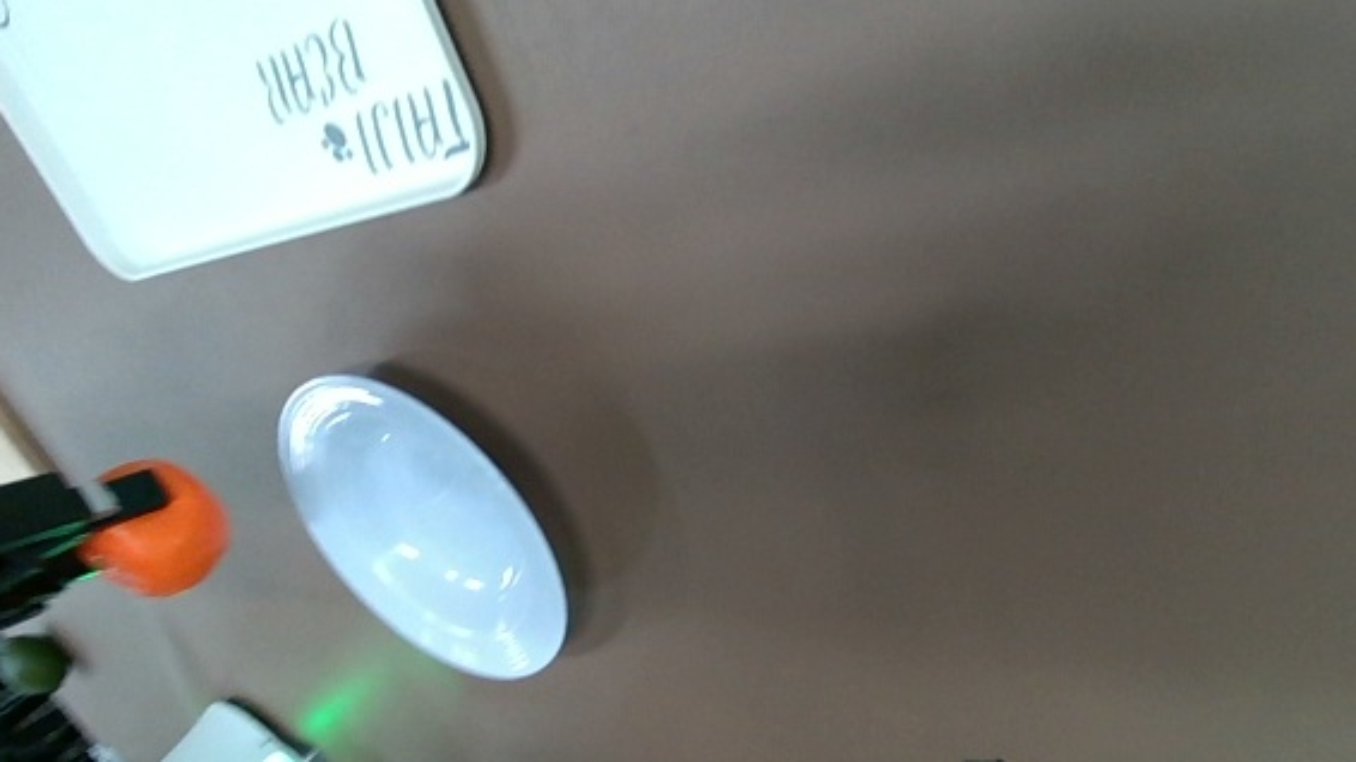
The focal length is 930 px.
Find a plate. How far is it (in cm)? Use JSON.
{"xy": [425, 523], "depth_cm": 58.6}
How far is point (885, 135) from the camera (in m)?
0.33
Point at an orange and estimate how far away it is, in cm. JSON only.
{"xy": [164, 528], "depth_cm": 44.0}
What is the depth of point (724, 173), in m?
0.36
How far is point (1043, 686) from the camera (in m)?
0.42
